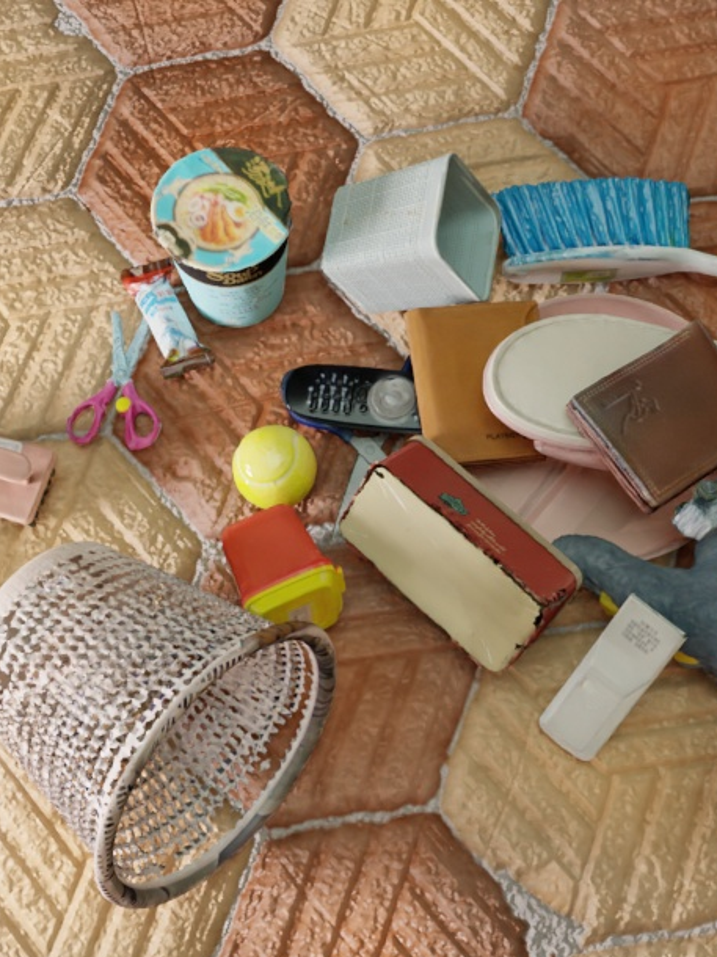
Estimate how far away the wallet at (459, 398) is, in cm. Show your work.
Edges: (470, 303), (470, 465)
Real span across the view ≈ 12.4 cm
Apparent span = 465 − 303 = 162 px
Focal length ≈ 1440 px
Depth = focal length × real span ÷ apparent span = 1440 × 12.4 ÷ 162 = 110.2 cm
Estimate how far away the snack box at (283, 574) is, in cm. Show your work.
Edges: (229, 566), (340, 567)
Real span across the view ≈ 8.3 cm
Apparent span = √((340 − 229)² + (567 − 566)²) = 111 px
Depth = focal length × real span ÷ apparent span = 1440 × 8.3 ÷ 111 = 107.7 cm
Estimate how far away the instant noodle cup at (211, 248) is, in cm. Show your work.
Edges: (222, 147), (222, 326)
Real span across the view ≈ 14.1 cm
Apparent span = 326 − 147 = 179 px
Depth = focal length × real span ÷ apparent span = 1440 × 14.1 ÷ 179 = 113.4 cm
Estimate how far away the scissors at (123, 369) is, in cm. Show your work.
Edges: (119, 315), (120, 439)
Real span across the view ≈ 10.1 cm
Apparent span = √((120 − 119)² + (439 − 315)²) = 124 px
Depth = focal length × real span ÷ apparent span = 1440 × 10.1 ÷ 124 = 117.3 cm
